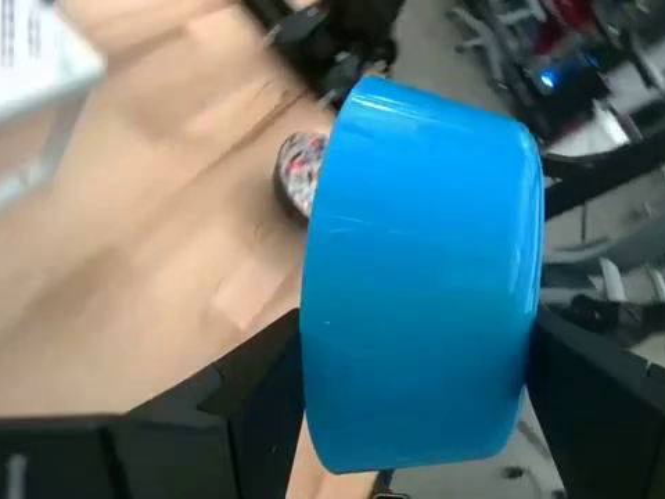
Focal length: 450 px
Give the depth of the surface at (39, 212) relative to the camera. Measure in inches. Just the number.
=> 14.3
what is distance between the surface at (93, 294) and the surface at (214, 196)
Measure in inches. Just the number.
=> 6.0
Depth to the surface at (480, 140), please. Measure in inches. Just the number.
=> 3.8
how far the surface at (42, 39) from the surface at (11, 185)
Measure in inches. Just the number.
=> 5.4
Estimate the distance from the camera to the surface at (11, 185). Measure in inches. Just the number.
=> 14.1
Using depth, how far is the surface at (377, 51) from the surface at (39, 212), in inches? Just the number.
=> 19.2
